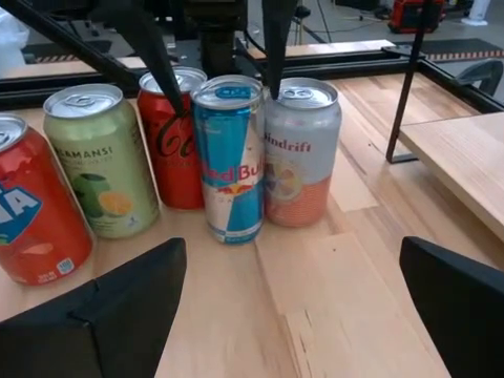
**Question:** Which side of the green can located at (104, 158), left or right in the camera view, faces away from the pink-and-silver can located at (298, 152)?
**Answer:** Left.

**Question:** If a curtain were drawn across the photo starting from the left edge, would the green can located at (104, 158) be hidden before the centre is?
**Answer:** Yes.

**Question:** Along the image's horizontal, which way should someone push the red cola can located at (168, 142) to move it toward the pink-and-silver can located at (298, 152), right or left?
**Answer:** Right.

